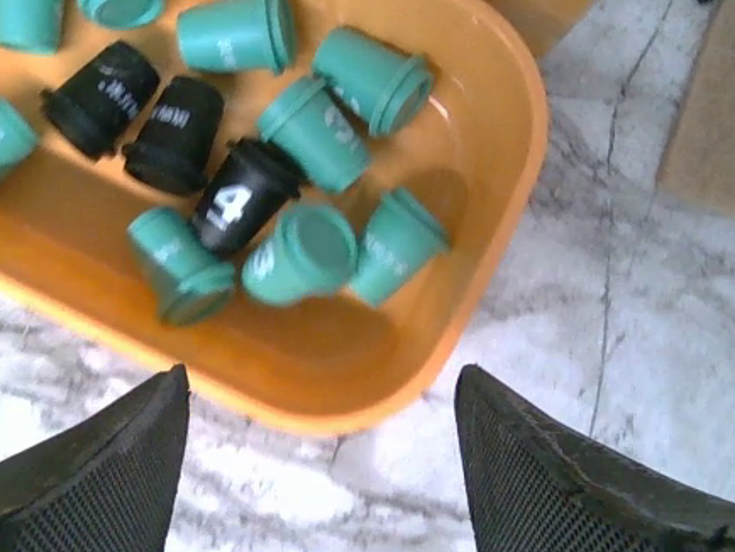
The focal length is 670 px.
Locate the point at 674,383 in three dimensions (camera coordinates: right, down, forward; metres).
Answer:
(0.138, 0.049, 0.303)

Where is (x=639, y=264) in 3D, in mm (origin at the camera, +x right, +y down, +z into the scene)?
(121, -5, 304)

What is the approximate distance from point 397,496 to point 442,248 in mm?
112

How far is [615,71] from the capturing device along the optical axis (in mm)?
308

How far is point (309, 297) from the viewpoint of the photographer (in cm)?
28.7

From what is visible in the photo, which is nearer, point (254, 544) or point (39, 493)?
point (39, 493)

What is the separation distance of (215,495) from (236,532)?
1.9 cm

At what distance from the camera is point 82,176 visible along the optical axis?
0.923ft

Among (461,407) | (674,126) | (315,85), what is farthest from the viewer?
(674,126)

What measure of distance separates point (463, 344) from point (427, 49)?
12.4cm

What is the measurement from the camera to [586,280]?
0.302 meters

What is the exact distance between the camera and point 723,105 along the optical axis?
0.995 ft

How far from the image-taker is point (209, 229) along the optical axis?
0.260m

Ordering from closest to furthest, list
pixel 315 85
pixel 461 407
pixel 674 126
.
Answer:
pixel 461 407 → pixel 315 85 → pixel 674 126

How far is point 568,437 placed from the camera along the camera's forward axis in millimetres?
102

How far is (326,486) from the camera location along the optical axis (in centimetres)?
28.7

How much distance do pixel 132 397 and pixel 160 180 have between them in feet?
0.516

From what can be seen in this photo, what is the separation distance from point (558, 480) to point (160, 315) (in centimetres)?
20.1

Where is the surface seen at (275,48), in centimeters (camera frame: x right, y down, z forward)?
(-3.7, -9.0, 26.6)

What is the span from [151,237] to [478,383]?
170 mm

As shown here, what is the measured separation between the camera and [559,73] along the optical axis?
30.6 centimetres

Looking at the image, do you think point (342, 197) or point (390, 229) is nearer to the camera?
point (390, 229)

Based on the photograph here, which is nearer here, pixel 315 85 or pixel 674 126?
pixel 315 85
